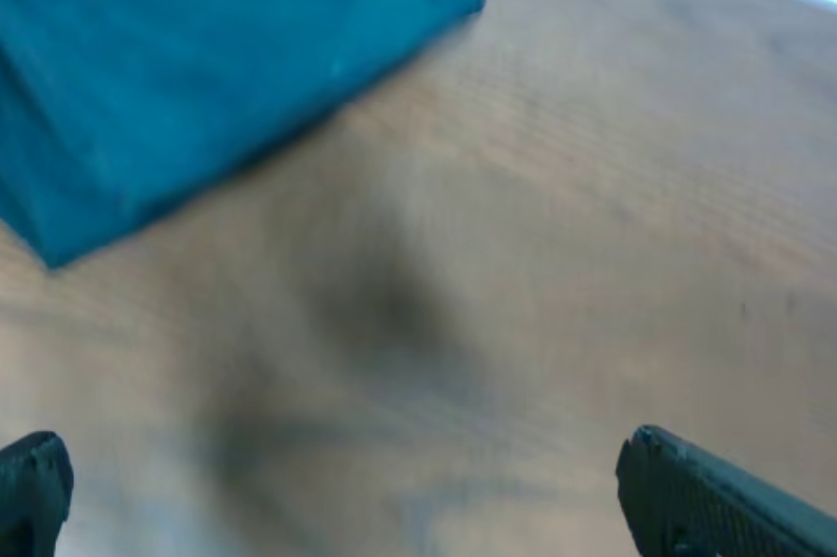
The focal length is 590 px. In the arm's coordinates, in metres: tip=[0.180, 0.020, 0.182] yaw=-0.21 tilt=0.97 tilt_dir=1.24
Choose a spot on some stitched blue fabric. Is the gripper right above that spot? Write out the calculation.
Stitched blue fabric: pixel (101, 63)
Spot straight below the gripper: (265, 530)
Error right in the picture ≈ -0.099 m
Error up in the picture ≈ 0.194 m
Picture right, in the arm's axes = (cos(yaw), sin(yaw)) = (cos(-0.21), sin(-0.21)) = (0.978, -0.208)
Picture up, in the arm's axes = (-sin(yaw), cos(yaw)) = (0.208, 0.978)
Move = error right × picture right + error up × picture up = -0.099 × (0.978, -0.208) + 0.194 × (0.208, 0.978) = (-0.056, 0.210) m
Goal = tip + move = (0.180, 0.020) + (-0.056, 0.210) = (0.124, 0.230) m
Distance to move = √((-0.056)² + 0.210²) = 0.217 m
Lined up (within 0.02 m)? 0.217 ≥ 0.02, so no
